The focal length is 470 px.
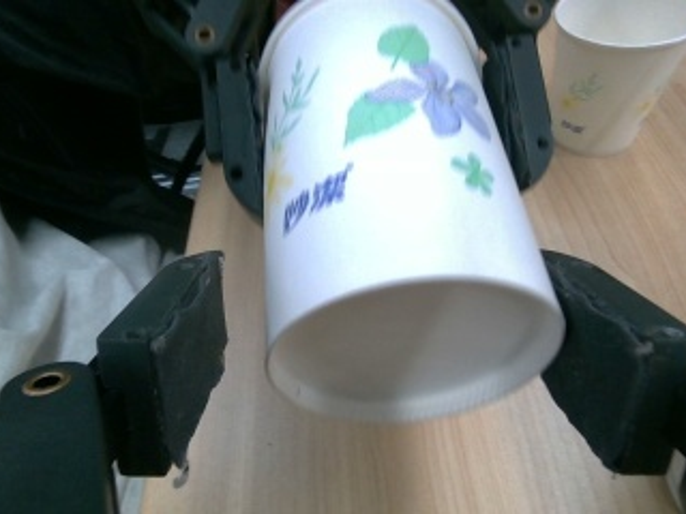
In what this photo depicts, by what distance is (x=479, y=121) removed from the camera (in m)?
0.101

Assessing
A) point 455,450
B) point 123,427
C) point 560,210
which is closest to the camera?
point 123,427

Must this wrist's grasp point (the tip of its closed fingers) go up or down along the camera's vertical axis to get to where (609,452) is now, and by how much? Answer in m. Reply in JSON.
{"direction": "down", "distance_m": 0.023}

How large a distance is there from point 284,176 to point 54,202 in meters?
0.249

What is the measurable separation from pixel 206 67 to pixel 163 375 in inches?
3.07

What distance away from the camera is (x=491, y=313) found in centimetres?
7.4

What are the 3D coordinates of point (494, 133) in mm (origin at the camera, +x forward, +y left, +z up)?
(104, -34, 28)

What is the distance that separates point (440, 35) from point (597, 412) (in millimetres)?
88

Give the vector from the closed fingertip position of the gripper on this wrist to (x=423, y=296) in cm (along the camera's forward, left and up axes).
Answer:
(-4.4, -0.5, 0.1)

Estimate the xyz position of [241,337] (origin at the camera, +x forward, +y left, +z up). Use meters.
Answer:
(0.260, 0.057, -0.045)

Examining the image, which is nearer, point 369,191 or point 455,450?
point 369,191

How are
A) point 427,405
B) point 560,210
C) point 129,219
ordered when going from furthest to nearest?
point 129,219
point 560,210
point 427,405

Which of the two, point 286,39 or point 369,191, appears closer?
point 369,191

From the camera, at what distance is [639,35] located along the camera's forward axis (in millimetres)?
280

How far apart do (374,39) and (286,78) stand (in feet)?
0.075

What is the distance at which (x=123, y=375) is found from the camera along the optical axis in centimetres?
6.4

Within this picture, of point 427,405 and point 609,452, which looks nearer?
point 609,452

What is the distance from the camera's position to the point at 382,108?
9.4 centimetres

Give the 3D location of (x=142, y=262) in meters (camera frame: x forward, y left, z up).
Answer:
(0.323, 0.140, -0.004)

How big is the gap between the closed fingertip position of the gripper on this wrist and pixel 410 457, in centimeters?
12.9

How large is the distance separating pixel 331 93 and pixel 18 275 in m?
0.241

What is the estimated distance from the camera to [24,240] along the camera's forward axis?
28.3 cm

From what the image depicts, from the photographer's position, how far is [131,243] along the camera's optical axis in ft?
1.103

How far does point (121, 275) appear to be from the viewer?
0.292m

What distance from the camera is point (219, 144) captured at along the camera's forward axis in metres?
0.114

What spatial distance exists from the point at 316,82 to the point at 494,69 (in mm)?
48

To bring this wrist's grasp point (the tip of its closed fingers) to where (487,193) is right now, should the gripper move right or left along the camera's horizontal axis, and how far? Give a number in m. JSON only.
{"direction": "right", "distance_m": 0.020}
